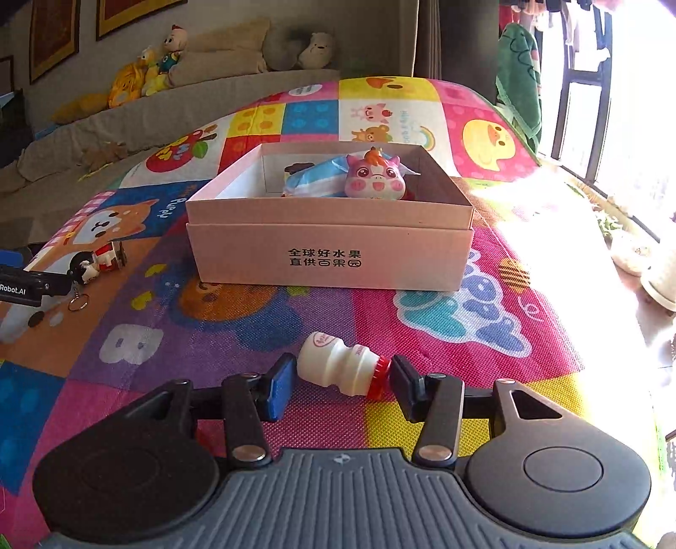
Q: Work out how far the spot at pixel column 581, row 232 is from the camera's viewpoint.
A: 33.9 centimetres
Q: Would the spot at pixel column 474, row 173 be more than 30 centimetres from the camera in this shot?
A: Yes
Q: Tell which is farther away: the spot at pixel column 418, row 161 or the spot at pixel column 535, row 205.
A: The spot at pixel column 535, row 205
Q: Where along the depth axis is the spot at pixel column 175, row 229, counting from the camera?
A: 31.5 centimetres
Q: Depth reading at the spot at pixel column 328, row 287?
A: 22.8 centimetres
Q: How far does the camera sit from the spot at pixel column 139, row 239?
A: 30.1 centimetres
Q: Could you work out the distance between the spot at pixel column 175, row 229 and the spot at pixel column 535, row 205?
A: 50.2 centimetres
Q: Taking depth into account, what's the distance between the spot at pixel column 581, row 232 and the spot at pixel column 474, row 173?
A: 21.9 centimetres
